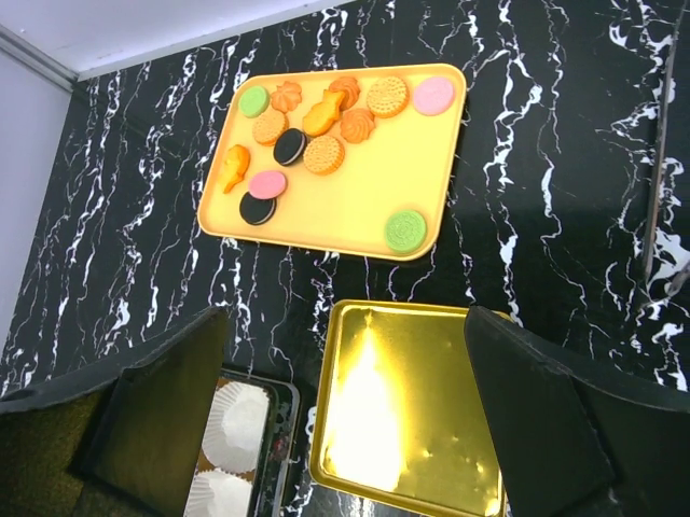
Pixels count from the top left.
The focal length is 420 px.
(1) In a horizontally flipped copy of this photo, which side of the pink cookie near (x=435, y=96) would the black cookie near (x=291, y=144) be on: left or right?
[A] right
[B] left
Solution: [A]
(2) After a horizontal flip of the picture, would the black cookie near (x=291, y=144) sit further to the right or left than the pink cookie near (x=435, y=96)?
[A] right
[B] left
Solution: [A]
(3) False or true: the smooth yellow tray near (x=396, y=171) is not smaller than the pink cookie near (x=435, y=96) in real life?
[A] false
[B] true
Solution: [B]
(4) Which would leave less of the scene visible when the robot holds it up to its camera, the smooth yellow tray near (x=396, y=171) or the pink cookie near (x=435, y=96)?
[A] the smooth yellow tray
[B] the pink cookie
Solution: [A]
